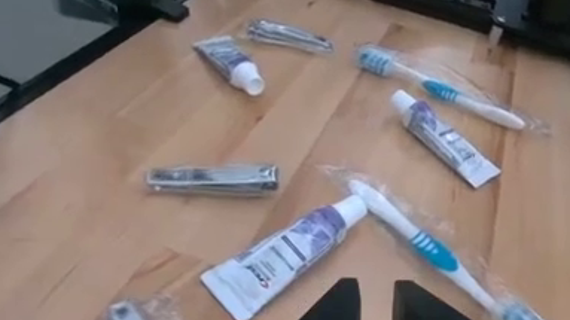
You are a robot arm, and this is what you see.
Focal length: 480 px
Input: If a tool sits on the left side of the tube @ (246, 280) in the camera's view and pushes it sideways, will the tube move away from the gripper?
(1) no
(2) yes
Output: 1
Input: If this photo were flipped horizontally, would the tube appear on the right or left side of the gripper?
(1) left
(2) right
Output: 2
